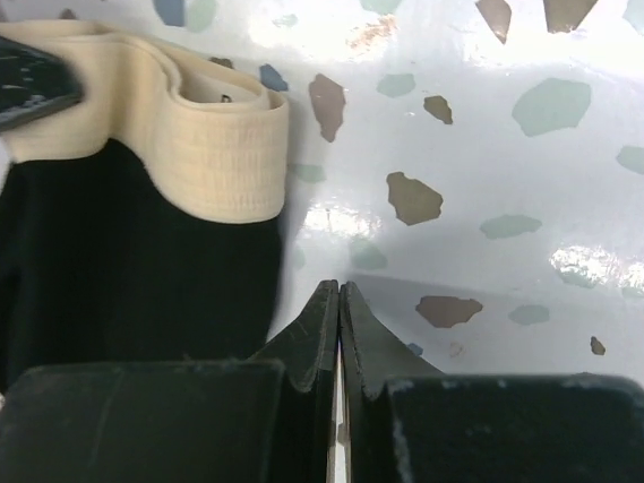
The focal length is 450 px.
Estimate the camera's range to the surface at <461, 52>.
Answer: 0.12 meters
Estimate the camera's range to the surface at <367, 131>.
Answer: 0.14 meters
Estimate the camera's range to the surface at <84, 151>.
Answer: 0.15 meters
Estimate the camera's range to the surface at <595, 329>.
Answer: 0.13 meters
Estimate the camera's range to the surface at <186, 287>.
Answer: 0.17 meters
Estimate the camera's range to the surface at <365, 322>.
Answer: 0.10 meters
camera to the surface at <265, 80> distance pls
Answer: 0.15 meters
